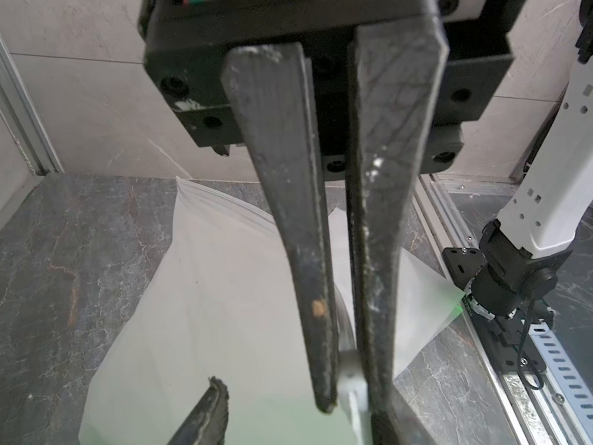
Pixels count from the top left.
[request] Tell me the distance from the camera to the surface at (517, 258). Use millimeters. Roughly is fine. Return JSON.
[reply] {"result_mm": 369}
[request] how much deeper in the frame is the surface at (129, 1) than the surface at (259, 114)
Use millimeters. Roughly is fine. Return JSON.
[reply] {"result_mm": 415}
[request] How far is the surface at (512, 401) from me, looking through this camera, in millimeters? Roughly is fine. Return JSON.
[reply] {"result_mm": 385}
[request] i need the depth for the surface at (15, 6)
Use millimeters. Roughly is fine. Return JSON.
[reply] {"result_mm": 477}
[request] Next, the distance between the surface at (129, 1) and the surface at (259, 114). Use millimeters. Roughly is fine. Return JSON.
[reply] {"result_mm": 565}
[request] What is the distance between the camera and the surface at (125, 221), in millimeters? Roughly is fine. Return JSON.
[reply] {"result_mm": 530}
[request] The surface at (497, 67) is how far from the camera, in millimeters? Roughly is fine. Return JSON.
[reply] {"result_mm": 84}
